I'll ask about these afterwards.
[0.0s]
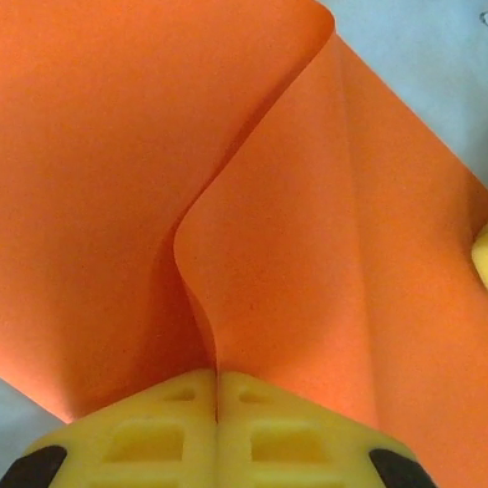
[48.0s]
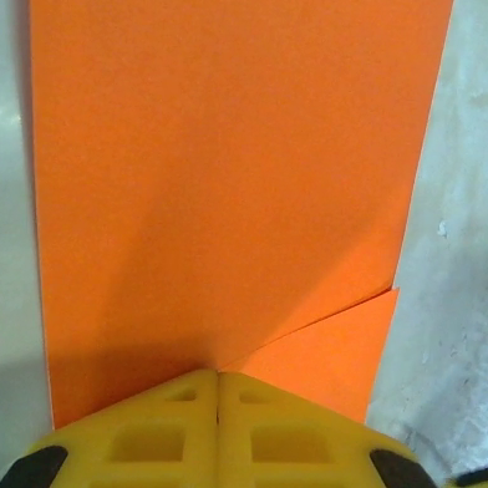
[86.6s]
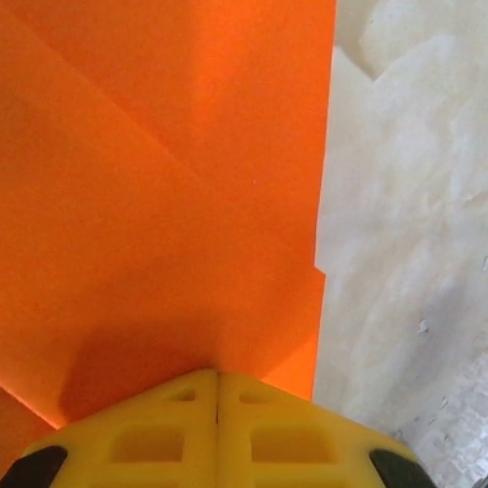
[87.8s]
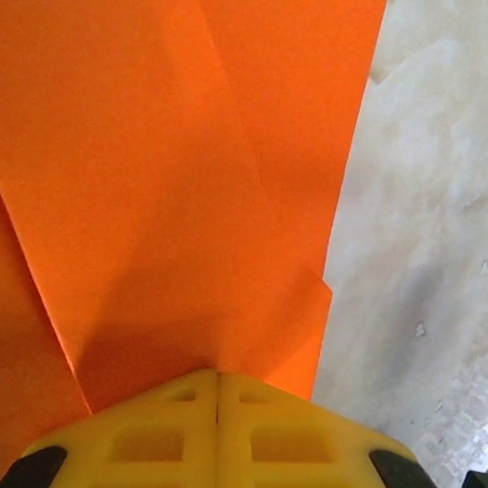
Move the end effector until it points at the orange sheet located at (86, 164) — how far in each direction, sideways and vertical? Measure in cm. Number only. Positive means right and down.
(-1.6, -5.1)
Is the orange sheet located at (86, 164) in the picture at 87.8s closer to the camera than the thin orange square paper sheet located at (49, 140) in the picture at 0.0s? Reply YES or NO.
YES.
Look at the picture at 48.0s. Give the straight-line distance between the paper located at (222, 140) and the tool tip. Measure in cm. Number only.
4.9
